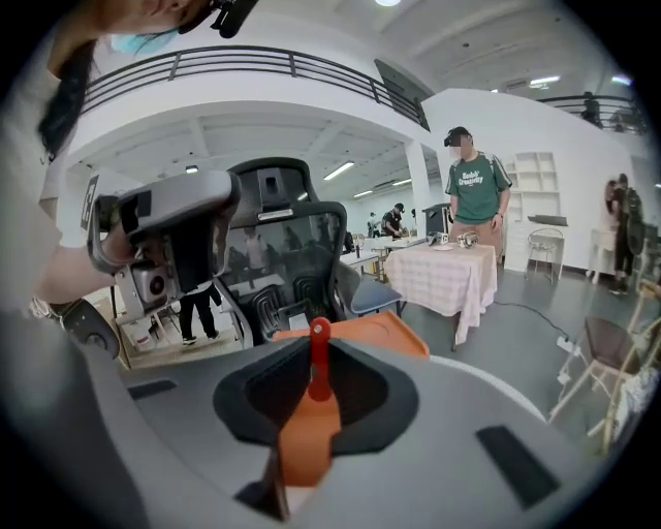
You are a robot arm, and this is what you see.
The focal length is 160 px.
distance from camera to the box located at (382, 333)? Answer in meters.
approx. 0.25 m

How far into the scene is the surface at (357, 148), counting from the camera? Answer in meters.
approx. 2.84 m

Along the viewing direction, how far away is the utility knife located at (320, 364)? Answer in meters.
approx. 0.10 m

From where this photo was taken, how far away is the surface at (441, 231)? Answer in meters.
approx. 1.89 m

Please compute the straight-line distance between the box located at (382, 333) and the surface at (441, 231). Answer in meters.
approx. 2.34 m

